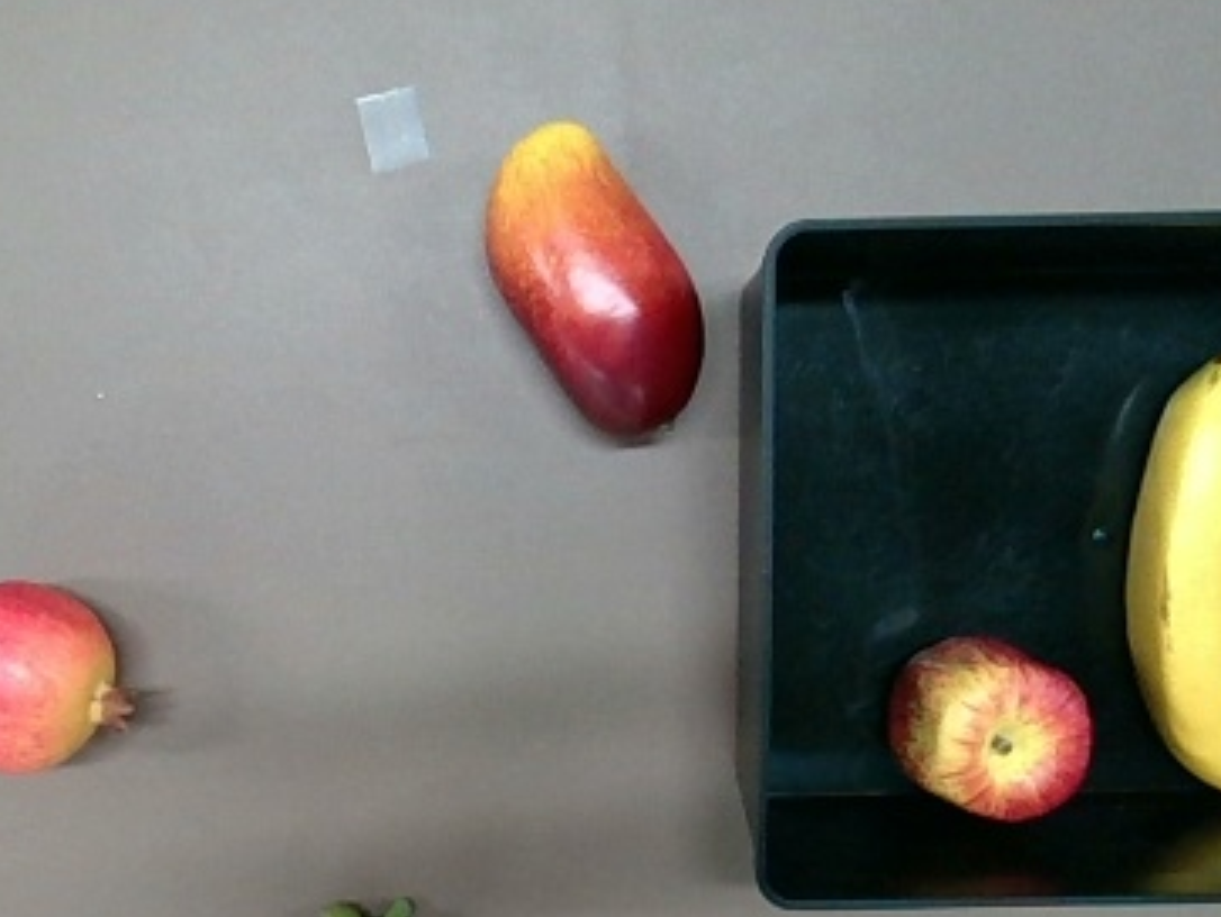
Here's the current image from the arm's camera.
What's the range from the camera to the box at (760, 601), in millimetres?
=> Roughly 468 millimetres.
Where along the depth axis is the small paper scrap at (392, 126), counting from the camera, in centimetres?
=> Roughly 52.3 centimetres.
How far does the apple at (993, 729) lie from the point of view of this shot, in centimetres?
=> Roughly 49.3 centimetres.
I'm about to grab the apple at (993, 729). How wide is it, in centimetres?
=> Roughly 7.8 centimetres.
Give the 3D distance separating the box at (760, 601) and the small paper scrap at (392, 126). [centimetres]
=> Roughly 24.0 centimetres.
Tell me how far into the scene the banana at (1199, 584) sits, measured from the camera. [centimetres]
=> Roughly 50.7 centimetres.
